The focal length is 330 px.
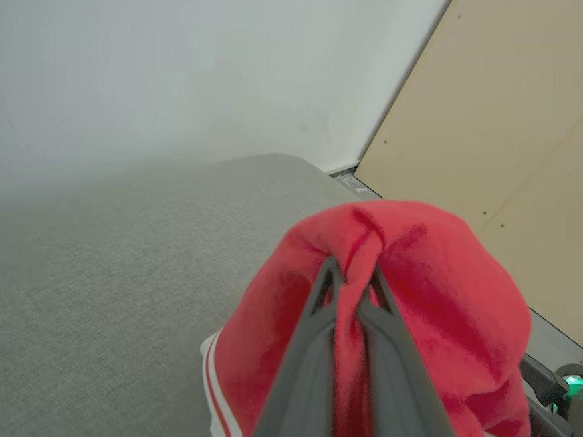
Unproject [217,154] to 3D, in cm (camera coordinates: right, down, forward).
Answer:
(-15.8, -13.9, 74.7)

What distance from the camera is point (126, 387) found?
22.1 centimetres

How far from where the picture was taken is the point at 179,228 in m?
0.360

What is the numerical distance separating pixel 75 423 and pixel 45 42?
39.8cm

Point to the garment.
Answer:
[436, 273]

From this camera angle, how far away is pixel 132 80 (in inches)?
19.61

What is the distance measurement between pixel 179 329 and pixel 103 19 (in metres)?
0.387

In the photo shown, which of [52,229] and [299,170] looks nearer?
[52,229]

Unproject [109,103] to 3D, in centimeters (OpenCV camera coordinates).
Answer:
(-25.3, -16.2, 49.6)

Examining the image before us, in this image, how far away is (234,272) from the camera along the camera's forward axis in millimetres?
331

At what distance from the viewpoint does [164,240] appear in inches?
13.32

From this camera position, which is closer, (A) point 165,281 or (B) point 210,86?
(A) point 165,281

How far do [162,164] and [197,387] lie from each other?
1.620ft

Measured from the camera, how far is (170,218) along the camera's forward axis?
1.212 feet

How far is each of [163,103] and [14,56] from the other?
0.203m

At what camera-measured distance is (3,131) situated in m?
0.422

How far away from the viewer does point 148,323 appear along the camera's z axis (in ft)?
0.856

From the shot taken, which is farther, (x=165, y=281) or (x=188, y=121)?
(x=188, y=121)
